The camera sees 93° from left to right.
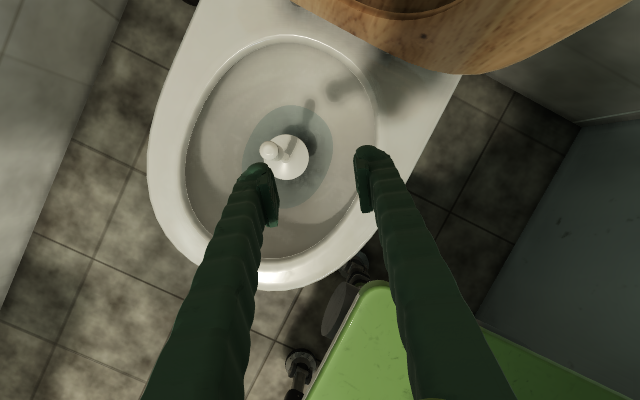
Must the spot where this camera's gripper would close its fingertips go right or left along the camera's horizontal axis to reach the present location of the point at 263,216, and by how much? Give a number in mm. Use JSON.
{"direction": "left", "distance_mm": 34}

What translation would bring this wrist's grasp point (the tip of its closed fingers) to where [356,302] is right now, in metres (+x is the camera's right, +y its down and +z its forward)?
(0.052, 0.152, 0.171)

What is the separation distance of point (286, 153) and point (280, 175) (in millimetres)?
70

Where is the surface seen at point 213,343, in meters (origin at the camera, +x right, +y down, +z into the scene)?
(-0.030, 0.040, 0.084)

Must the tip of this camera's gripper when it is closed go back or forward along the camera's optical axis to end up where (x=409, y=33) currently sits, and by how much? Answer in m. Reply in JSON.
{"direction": "forward", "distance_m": 0.119}

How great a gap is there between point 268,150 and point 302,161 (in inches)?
9.86

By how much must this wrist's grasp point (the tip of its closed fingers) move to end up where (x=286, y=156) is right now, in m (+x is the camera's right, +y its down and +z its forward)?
(-0.056, -0.063, 0.306)

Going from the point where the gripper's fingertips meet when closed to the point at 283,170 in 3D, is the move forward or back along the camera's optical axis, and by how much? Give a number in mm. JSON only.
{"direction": "forward", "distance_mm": 382}

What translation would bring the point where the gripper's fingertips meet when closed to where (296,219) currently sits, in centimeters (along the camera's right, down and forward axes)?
(-4.5, 5.5, 39.3)

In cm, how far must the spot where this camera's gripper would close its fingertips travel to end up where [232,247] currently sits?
11.4

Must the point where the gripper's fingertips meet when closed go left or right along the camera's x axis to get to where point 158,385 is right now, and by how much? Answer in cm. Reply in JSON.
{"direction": "left", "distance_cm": 3.6}

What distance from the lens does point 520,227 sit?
923mm

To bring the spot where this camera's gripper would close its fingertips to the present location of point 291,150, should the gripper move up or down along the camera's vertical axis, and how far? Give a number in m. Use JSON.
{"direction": "up", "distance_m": 0.086}

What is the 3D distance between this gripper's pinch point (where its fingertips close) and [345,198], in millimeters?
336

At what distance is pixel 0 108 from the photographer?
646 mm

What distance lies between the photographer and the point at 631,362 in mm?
538

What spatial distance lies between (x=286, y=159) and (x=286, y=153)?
0.013 meters

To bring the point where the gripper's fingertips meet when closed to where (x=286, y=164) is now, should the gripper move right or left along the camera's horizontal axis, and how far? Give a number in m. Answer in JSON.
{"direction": "left", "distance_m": 0.064}

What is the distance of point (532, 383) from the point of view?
1.360ft

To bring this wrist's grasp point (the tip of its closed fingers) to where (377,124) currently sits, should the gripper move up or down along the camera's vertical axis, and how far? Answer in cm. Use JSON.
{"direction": "up", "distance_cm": 10.6}
